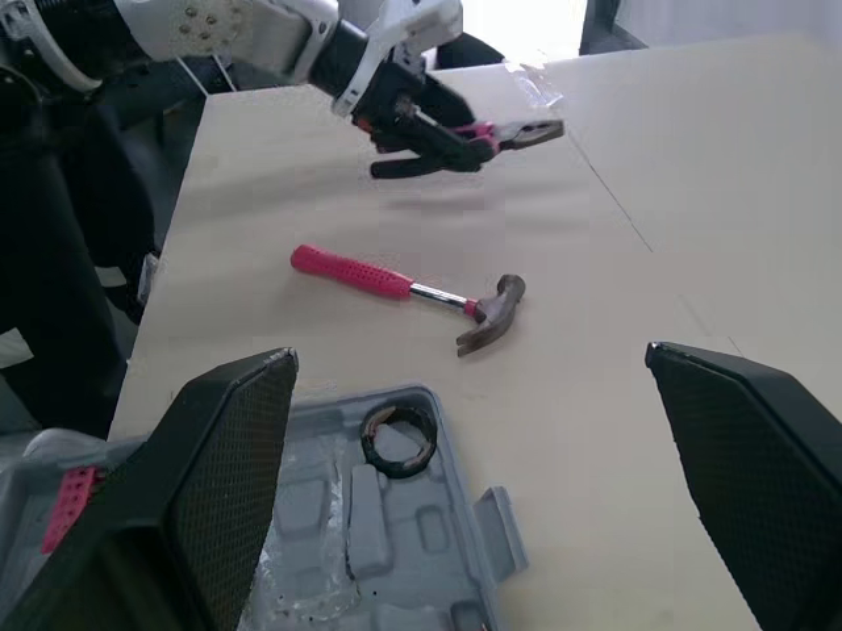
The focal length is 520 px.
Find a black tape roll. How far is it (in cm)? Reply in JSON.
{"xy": [390, 414], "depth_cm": 30.6}
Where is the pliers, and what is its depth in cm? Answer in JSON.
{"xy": [483, 141], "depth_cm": 40.3}
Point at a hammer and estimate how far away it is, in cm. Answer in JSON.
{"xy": [492, 312], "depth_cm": 35.6}
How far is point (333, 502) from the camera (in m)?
0.275
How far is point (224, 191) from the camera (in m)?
0.504
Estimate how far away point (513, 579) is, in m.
0.251
